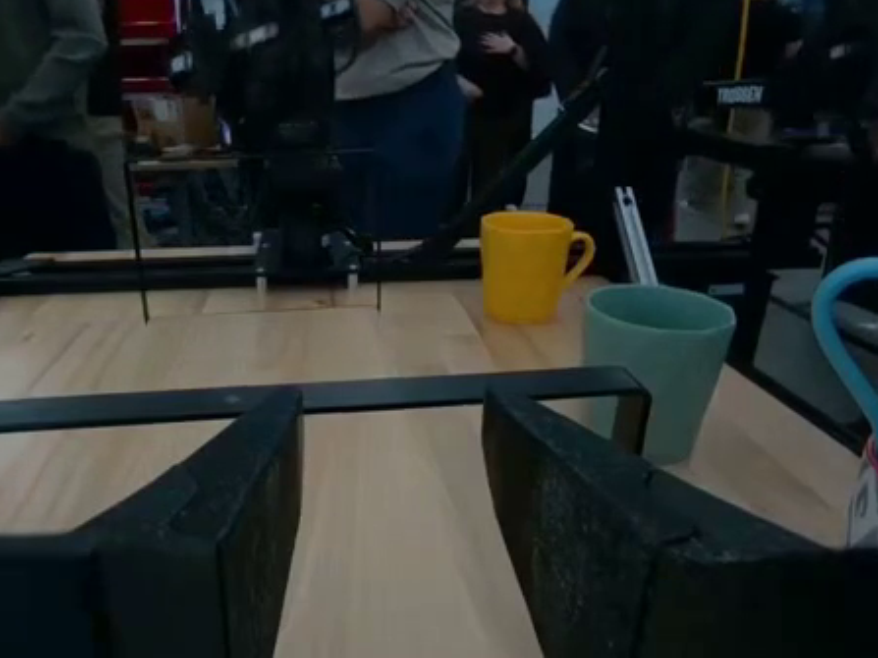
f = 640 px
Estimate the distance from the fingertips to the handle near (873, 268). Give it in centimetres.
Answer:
roughly 21.6 cm
